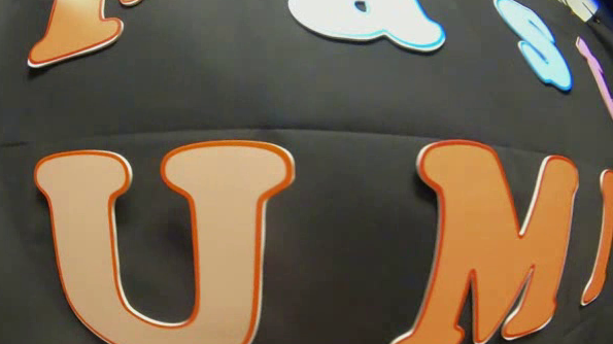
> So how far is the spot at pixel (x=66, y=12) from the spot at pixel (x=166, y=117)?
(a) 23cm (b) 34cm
b
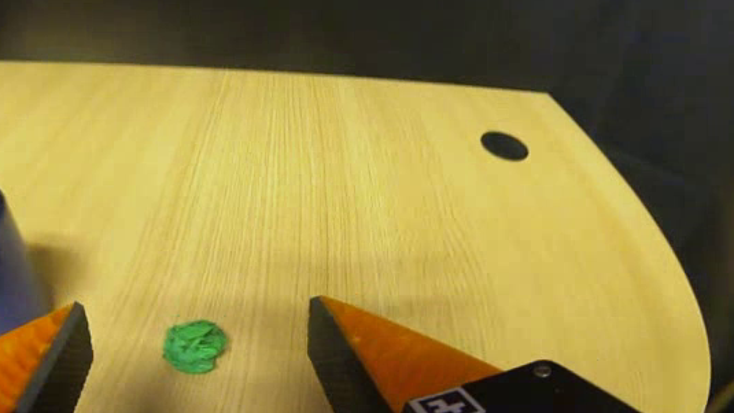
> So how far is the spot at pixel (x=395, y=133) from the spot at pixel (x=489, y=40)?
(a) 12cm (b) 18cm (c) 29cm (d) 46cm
b
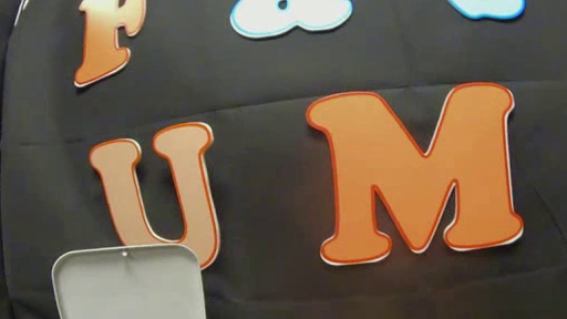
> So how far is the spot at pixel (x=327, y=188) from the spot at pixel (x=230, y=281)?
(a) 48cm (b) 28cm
b
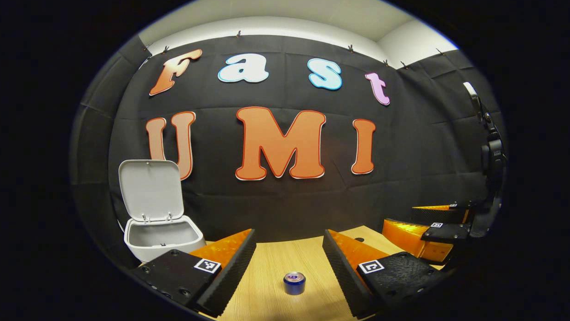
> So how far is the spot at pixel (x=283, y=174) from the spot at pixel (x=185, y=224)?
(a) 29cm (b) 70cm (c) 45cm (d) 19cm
c
